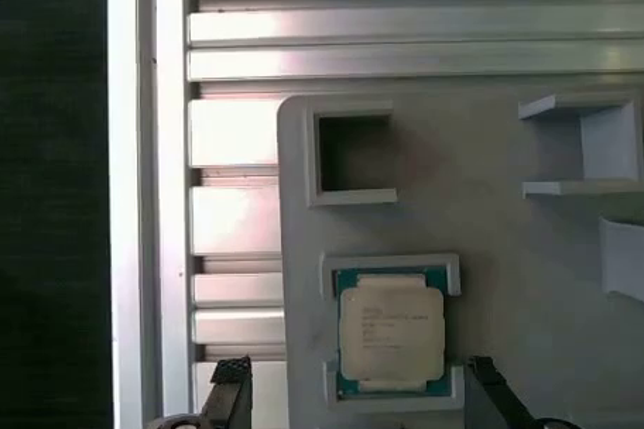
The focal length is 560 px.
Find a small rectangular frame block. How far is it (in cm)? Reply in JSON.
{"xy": [610, 154], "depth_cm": 22.5}
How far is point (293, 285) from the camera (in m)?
0.247
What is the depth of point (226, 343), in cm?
25.5
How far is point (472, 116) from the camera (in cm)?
24.9
